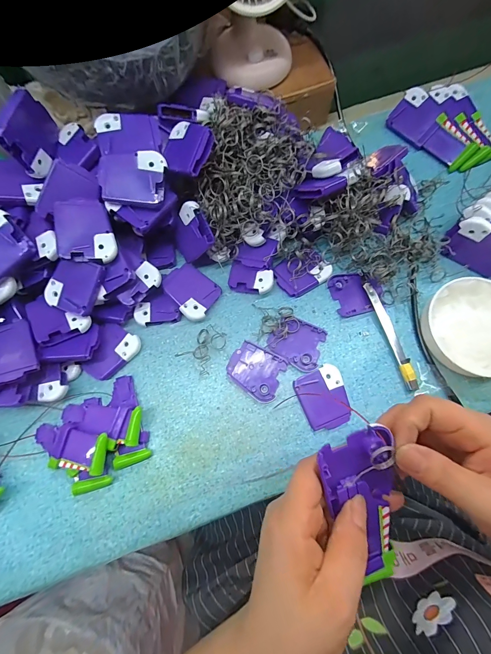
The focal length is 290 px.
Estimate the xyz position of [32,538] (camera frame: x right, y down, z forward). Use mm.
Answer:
(-210, 209, 288)

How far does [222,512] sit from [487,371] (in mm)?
305

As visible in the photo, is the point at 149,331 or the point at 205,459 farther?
the point at 149,331

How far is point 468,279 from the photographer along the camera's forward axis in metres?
0.324

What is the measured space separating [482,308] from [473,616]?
0.269m

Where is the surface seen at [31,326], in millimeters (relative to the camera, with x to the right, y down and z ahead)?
(-216, -1, 295)

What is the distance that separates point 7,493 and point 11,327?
17.0 cm

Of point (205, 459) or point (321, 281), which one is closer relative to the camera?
point (205, 459)

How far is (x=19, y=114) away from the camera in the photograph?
10.40 inches

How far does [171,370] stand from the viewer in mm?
330

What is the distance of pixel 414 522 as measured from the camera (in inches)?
11.76

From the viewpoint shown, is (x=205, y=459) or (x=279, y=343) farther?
(x=279, y=343)

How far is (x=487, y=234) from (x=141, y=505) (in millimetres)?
456

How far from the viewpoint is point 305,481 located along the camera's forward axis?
18.4cm

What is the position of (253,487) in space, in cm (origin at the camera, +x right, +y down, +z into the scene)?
(0.8, 16.3, 29.5)

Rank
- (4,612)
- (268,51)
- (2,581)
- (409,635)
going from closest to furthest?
(409,635) < (2,581) < (268,51) < (4,612)

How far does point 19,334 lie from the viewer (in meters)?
0.289

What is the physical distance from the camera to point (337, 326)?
1.114 ft

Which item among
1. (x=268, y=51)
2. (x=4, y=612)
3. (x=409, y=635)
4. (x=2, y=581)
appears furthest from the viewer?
(x=4, y=612)

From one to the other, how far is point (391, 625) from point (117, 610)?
0.556 metres

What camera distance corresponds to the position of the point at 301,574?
16.0 cm

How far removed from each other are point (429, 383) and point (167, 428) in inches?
11.23

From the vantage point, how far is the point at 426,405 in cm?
19.4
